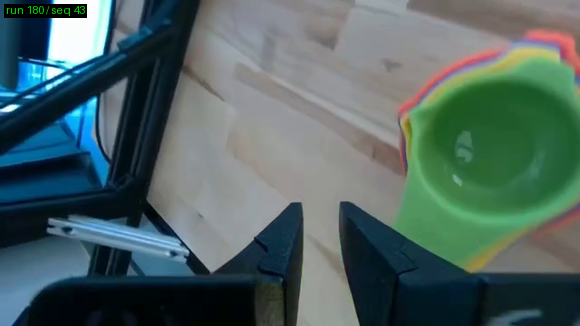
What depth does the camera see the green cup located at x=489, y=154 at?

145 mm.

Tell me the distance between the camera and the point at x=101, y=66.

285 mm.

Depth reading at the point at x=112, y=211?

377 mm.

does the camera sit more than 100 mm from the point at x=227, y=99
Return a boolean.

True

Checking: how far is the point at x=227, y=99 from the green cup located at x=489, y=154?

241 mm.

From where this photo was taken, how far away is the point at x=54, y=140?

2484 mm.

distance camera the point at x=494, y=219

127 mm.

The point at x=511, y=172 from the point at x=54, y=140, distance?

3200 mm.

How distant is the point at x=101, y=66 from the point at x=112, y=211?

188 mm.

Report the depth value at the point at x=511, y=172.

140 mm.

